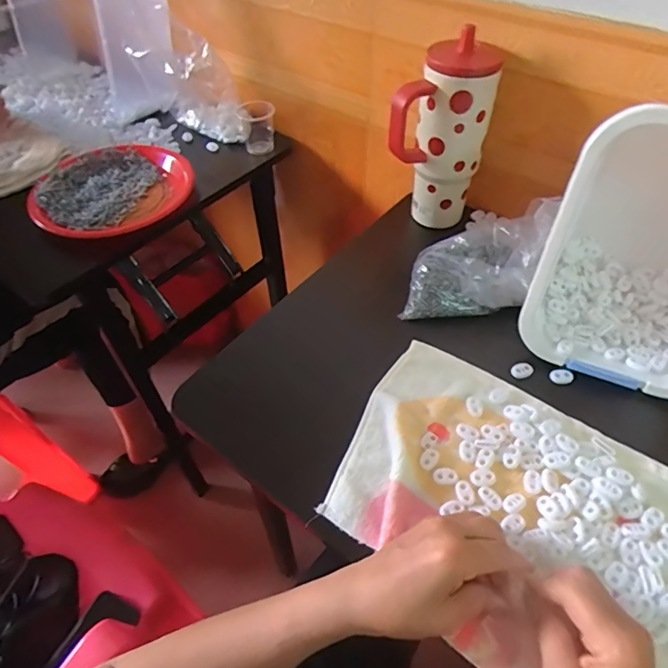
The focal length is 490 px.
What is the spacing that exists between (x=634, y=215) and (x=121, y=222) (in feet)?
2.250

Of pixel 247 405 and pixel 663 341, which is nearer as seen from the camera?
pixel 663 341

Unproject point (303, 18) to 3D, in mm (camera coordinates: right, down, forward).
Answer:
(-47, -484, 750)

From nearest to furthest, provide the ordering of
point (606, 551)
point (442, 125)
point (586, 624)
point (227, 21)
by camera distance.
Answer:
point (586, 624) → point (606, 551) → point (442, 125) → point (227, 21)

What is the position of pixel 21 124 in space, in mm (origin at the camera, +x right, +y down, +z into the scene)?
(-592, -397, 926)

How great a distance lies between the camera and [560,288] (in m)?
0.557

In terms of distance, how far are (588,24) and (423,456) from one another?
470 millimetres

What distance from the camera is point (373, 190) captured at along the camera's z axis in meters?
0.851

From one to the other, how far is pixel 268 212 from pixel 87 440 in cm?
85.6

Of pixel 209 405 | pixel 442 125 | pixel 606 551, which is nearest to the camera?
pixel 606 551

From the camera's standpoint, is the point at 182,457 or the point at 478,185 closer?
the point at 478,185

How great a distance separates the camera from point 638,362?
1.676 feet

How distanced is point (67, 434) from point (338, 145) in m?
1.065

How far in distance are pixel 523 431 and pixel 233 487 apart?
959mm

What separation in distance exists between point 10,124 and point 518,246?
94.8 centimetres

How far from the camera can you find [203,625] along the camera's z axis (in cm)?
39.5

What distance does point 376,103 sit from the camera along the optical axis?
0.719m

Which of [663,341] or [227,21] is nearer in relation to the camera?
[663,341]

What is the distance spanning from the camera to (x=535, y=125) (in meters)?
0.657

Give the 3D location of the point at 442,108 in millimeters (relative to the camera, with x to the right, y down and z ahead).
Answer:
(125, -261, 563)

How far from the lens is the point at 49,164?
85.0 centimetres

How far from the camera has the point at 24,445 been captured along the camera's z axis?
3.460ft

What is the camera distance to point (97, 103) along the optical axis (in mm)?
1062
